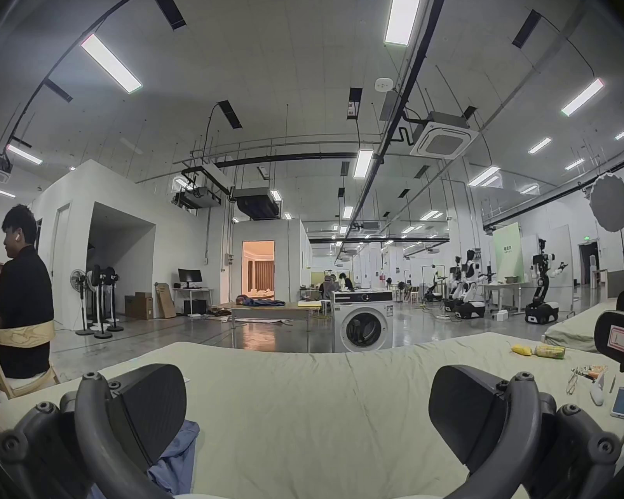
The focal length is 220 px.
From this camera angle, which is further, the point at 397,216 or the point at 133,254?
the point at 397,216

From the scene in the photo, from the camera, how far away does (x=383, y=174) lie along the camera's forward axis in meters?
8.446

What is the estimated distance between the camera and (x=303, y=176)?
8.754 m

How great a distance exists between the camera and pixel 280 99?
4618mm

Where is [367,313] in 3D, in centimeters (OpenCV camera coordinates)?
(55.1, 63.6, 207.6)

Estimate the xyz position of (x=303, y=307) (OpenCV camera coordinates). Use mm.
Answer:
(-77, 515, 1899)

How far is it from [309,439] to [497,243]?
6.485 m

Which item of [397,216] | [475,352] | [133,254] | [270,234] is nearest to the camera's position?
[475,352]

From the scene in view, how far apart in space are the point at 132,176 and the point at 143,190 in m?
3.958

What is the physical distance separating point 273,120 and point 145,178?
555.1cm

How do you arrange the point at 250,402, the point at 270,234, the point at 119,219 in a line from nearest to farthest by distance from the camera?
the point at 250,402 → the point at 119,219 → the point at 270,234

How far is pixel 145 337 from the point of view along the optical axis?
2705 mm

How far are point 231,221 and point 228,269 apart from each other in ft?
5.362

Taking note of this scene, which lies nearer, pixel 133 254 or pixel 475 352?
pixel 475 352

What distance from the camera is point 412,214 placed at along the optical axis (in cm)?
892.2

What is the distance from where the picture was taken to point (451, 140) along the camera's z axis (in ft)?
10.162

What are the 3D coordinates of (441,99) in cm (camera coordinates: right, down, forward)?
(327.7, -384.2, 414.2)

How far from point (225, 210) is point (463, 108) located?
7.794 m

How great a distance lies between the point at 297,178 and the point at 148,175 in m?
6.065

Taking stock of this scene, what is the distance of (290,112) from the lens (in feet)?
16.798

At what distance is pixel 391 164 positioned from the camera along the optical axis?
25.282ft

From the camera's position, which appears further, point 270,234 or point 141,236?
point 270,234

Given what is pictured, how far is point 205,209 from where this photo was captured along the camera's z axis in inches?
264.42
